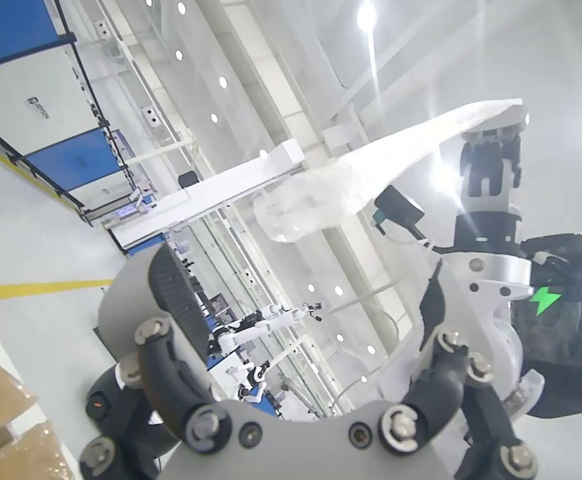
(1) How far is it from point (114, 225) over to point (336, 18)?
Options: 857 cm | 1270 cm | 578 cm
Solution: 578 cm
(2) Would point (336, 18) be more than 1000 cm from the camera in this shot?
Options: No | Yes
Solution: No
(3) Which is closest to the camera between point (272, 253) and point (114, 225)?
Options: point (114, 225) | point (272, 253)
Solution: point (114, 225)
(4) How do point (294, 22) and point (66, 280) compare, which is closer to the camera?
Options: point (294, 22) | point (66, 280)
Solution: point (66, 280)
(5) From this vantage point, how far off is point (559, 214)?
Options: 205 cm | 312 cm
Solution: 312 cm
(6) How far does point (241, 26) lie from the point of view of this shot?
Options: 848 cm | 510 cm
Solution: 510 cm
